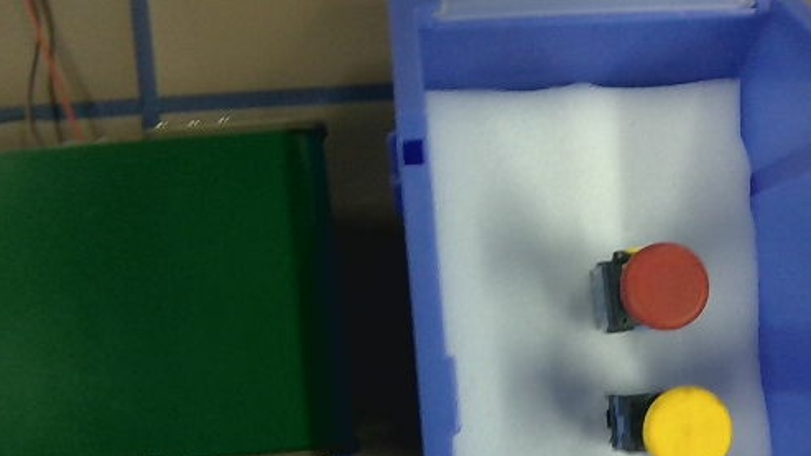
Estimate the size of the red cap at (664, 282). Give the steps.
True size ≈ 3.7 cm
Edge pixels: (664, 242), (664, 330)
Size in the image = 330 − 242 = 88 px
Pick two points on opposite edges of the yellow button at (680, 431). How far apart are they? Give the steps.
True size ≈ 3.8 cm
Edge pixels: (644, 431), (732, 431)
Size in the image = 732 − 644 = 88 px
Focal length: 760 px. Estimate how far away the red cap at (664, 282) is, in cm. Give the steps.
Distance = focal length × true size ÷ size in the image = 760 × 3.7 ÷ 88 = 32.0 cm
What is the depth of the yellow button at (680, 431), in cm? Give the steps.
Distance = focal length × true size ÷ size in the image = 760 × 3.8 ÷ 88 = 32.8 cm
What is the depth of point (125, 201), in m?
0.349
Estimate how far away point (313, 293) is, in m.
0.354
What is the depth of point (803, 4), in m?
0.362
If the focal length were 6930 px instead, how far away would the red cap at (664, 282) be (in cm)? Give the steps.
Distance = focal length × true size ÷ size in the image = 6930 × 3.7 ÷ 88 = 291.4 cm
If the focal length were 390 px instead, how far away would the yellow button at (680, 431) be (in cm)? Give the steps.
Distance = focal length × true size ÷ size in the image = 390 × 3.8 ÷ 88 = 16.8 cm
